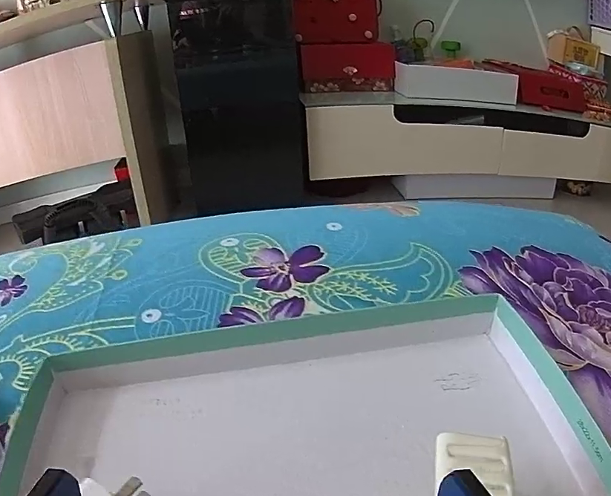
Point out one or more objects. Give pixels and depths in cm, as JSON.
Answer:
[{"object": "tray", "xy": [540, 356], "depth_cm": 22.9}, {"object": "cream clip", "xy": [476, 451], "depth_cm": 15.4}]

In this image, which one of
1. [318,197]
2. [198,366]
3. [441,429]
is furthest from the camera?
[318,197]

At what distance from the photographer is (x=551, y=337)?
0.912ft

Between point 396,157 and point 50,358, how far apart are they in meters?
1.240

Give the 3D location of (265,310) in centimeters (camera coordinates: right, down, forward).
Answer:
(-2.8, 4.3, 31.0)

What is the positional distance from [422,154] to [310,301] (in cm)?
115.0

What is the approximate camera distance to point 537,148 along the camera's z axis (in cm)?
140.7

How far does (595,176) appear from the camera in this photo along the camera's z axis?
1.505m

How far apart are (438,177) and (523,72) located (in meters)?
0.522

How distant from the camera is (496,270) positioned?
0.343 metres

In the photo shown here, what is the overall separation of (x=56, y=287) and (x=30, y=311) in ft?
0.107

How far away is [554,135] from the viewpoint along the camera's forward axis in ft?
4.564

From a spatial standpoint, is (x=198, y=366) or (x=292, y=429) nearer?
(x=292, y=429)

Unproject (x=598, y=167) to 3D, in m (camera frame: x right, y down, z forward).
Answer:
(1.128, -0.372, 1.487)

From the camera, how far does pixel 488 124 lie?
1.362 metres

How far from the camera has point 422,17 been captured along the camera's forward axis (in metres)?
1.484

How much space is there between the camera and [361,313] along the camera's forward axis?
263 mm

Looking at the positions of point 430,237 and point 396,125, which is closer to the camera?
point 430,237
